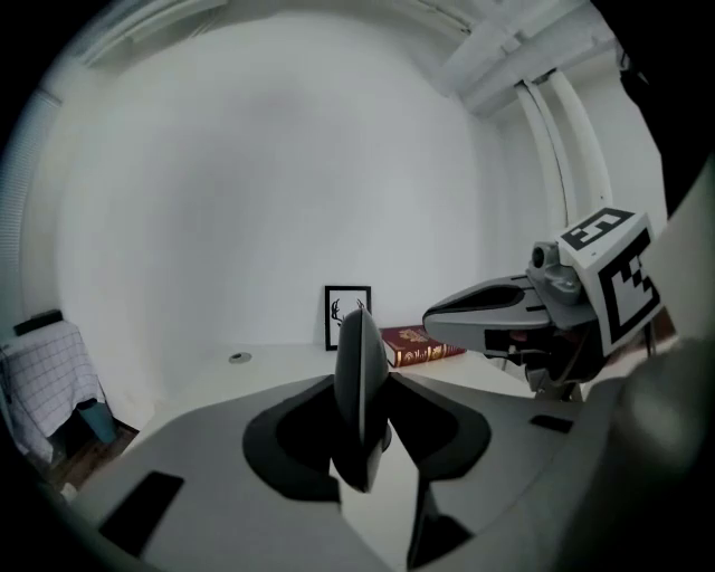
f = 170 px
Depth estimate for the surface at (340,381), please. A rough figure will do. 9 centimetres.
Depth estimate for the dark computer mouse near (361,384), please. A rough figure will do. 8 centimetres.
Depth estimate for the surface at (447,340), please. A rough figure will do. 12 centimetres.
Depth estimate for the surface at (259,151), please. A rough figure will do. 42 centimetres.
Depth estimate for the surface at (401,303), please. A rough figure will do. 60 centimetres.
